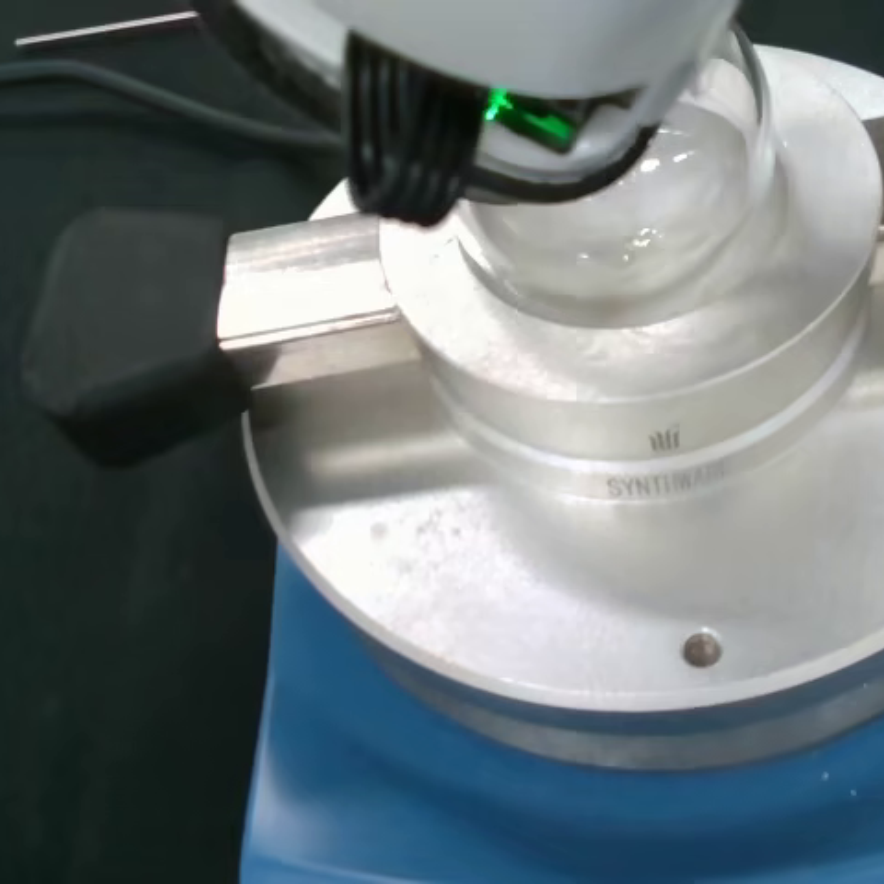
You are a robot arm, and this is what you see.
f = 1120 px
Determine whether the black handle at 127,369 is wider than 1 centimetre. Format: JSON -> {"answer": true}
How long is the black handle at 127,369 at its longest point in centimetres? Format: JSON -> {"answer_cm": 4.3}
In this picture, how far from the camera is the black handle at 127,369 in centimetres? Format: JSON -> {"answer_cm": 17.5}
